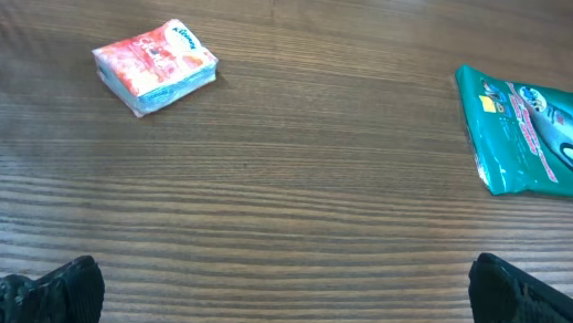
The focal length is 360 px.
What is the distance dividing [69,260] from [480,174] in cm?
32.1

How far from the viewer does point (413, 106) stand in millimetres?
338

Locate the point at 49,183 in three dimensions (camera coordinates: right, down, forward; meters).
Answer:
(-0.148, 0.013, 0.222)

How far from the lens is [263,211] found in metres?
0.25

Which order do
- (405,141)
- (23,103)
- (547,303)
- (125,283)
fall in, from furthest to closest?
(405,141)
(23,103)
(125,283)
(547,303)

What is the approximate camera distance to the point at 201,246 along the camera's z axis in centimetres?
22.8

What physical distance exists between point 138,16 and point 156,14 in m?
0.01

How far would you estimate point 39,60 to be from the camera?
261 mm

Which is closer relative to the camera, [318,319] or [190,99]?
[318,319]

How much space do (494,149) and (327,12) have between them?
21.2 centimetres

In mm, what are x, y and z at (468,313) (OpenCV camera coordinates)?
(127, 106, 251)

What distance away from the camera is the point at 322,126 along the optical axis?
29.8 centimetres

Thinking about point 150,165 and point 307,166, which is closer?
point 150,165

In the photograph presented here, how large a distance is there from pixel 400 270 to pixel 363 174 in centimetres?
7.6

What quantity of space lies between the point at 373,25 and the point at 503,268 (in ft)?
1.15

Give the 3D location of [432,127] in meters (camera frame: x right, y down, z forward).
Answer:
(0.135, -0.031, 0.330)

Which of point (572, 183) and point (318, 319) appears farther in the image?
point (572, 183)

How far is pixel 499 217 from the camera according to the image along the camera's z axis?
0.982ft

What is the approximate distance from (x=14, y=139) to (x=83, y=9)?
131mm

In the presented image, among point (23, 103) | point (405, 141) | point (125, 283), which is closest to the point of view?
point (125, 283)

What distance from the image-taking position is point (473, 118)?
0.34m

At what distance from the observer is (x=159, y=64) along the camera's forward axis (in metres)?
0.25

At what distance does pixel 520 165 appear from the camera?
315 millimetres
